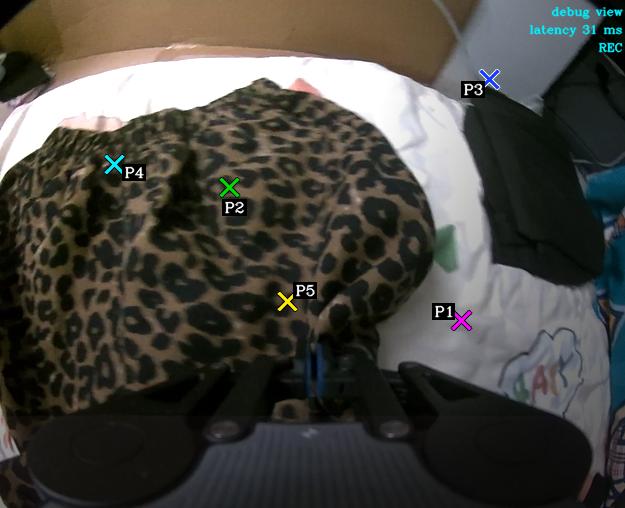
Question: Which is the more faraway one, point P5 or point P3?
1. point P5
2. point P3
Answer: 2. point P3

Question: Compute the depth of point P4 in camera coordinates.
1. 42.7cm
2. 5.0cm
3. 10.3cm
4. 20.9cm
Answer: 4. 20.9cm

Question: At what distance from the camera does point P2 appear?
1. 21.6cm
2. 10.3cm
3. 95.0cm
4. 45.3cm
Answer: 1. 21.6cm

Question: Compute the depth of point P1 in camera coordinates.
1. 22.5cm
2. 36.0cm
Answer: 1. 22.5cm

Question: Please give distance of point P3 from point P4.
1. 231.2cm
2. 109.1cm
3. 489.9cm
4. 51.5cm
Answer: 4. 51.5cm

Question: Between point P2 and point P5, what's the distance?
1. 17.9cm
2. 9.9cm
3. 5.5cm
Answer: 2. 9.9cm

